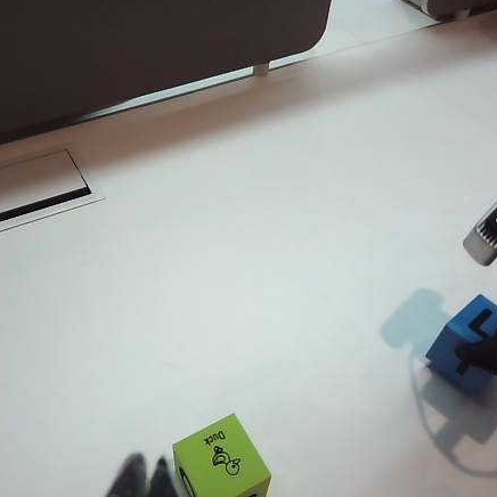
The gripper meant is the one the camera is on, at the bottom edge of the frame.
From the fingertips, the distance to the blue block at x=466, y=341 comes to 38.9 cm.
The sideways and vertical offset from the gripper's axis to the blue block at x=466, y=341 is 21.9 cm right and 17.1 cm down.
